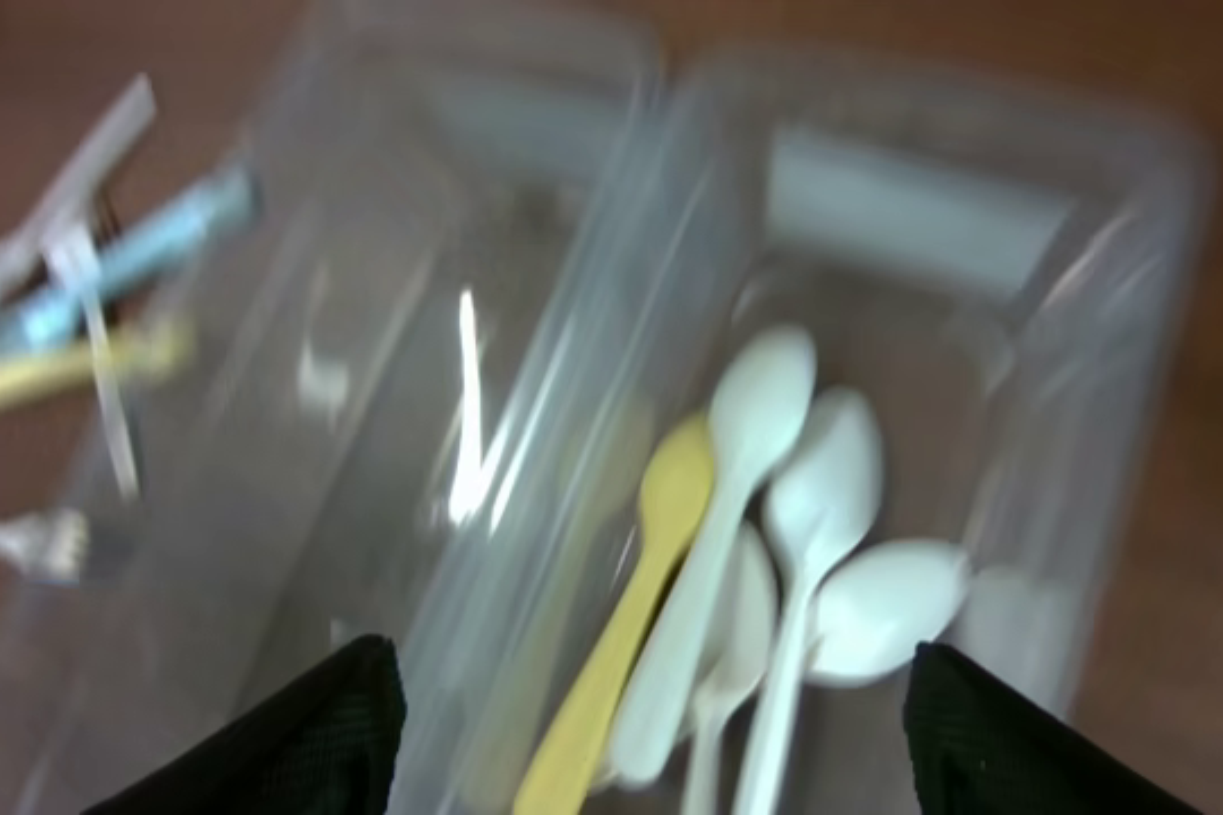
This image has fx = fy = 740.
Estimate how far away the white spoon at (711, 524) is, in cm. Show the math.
Actual size: about 15.7 cm
Edge pixels: (613, 771), (791, 328)
Size in pixels = sqrt((791 - 613)^2 + (771 - 328)^2) = 477 px
Depth = focal length * actual size / size in pixels = 740 * 15.7 / 477 = 24.4 cm
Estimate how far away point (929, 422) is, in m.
0.257
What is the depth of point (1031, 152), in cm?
27.1
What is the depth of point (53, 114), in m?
0.391
